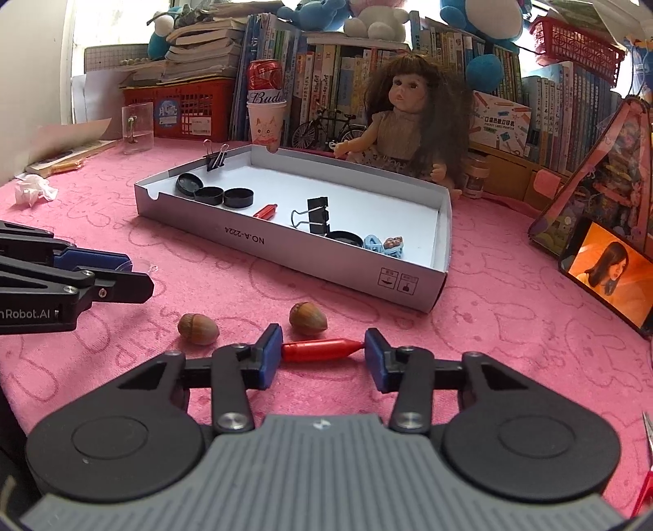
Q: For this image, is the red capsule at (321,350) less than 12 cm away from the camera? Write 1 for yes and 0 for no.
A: 0
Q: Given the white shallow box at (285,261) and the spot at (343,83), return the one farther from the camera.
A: spot at (343,83)
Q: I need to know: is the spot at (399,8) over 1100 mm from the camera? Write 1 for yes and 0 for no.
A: 0
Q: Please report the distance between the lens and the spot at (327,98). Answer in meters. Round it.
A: 0.56
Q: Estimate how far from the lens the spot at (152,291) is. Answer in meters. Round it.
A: 0.17
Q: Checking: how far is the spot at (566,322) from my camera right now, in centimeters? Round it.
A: 21
